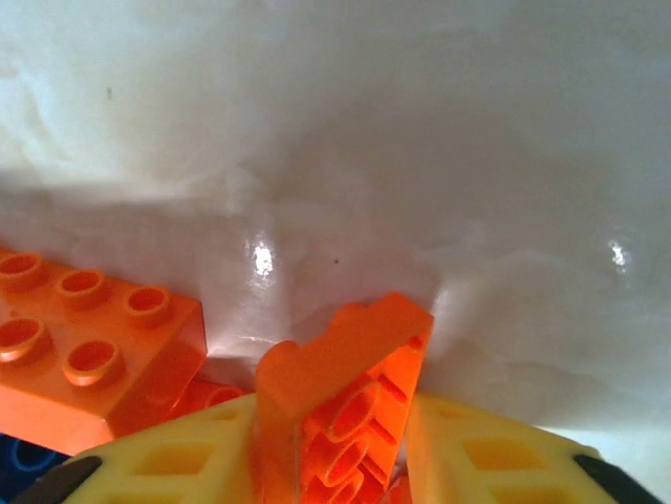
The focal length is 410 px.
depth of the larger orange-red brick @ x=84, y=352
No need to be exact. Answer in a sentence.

In this image, the depth of the larger orange-red brick @ x=84, y=352 is roughly 7 cm.

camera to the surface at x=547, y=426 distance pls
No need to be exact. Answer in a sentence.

From where the picture was taken, the surface at x=547, y=426 is about 9 cm away.

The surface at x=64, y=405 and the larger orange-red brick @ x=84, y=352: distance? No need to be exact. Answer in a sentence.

Measured point to point, the surface at x=64, y=405 and the larger orange-red brick @ x=84, y=352 are 1 cm apart.

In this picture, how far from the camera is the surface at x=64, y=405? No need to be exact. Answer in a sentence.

The surface at x=64, y=405 appears at a camera distance of 7 cm.

